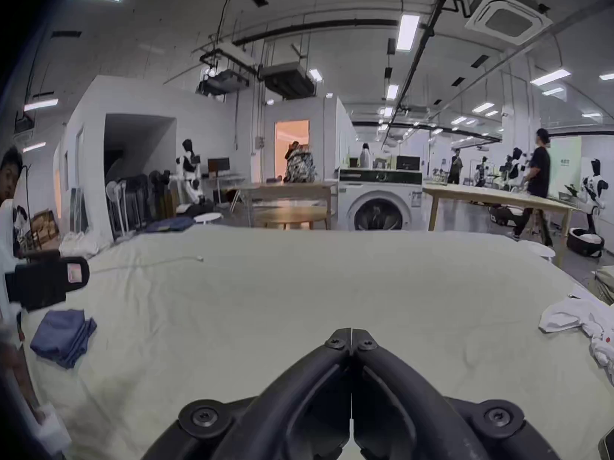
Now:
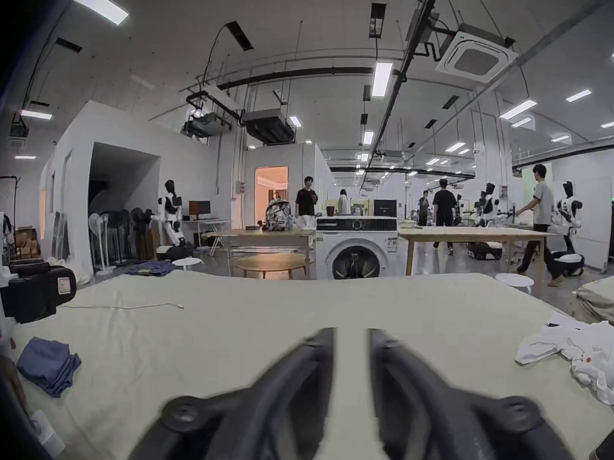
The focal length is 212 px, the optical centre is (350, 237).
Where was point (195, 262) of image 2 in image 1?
[215, 218]
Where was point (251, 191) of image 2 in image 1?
[271, 146]
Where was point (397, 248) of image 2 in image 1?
[421, 203]
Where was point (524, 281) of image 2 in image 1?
[546, 251]
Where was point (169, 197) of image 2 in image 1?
[187, 155]
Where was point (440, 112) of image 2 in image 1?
[469, 70]
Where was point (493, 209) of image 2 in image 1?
[518, 175]
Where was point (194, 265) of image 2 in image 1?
[214, 220]
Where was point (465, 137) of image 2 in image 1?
[493, 99]
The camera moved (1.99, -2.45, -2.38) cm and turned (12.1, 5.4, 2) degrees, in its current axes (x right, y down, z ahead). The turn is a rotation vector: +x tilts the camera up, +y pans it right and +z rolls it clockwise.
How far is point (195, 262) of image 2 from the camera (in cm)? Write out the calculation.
Match in image 1: (215, 218)
Lens distortion: too large to triangulate
Depth: about 167.3 cm
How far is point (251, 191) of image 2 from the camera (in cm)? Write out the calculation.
Match in image 1: (271, 146)
Lens distortion: too large to triangulate
Depth: about 628.6 cm
